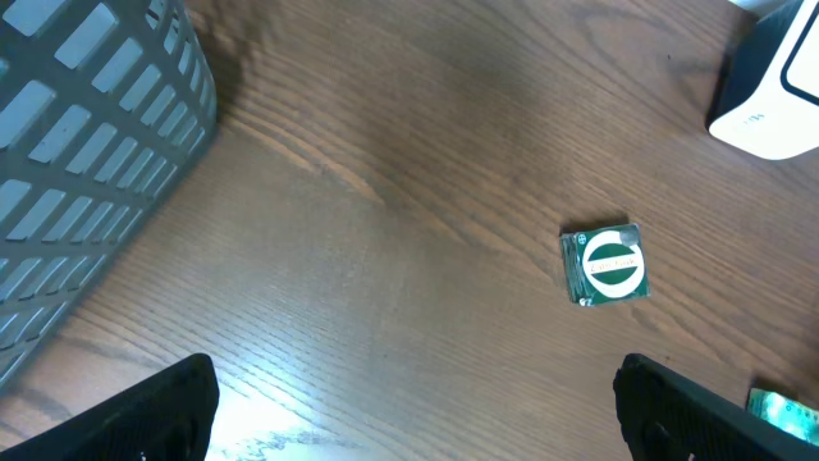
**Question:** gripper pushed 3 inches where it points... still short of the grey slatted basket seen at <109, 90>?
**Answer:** Yes

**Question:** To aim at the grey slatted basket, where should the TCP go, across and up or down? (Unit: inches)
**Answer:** 5.0 inches left and 1.9 inches up

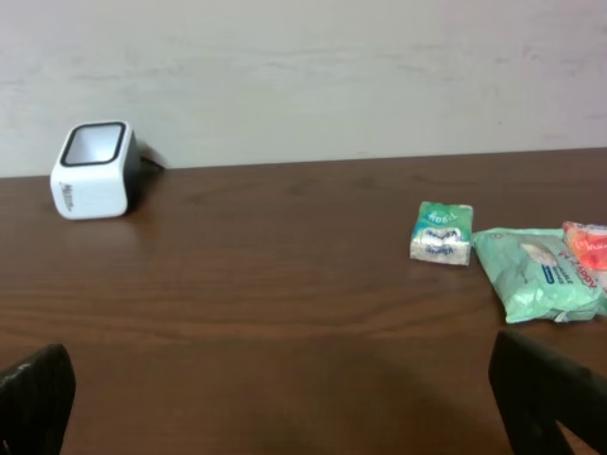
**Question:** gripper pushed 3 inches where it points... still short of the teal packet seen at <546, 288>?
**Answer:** Yes

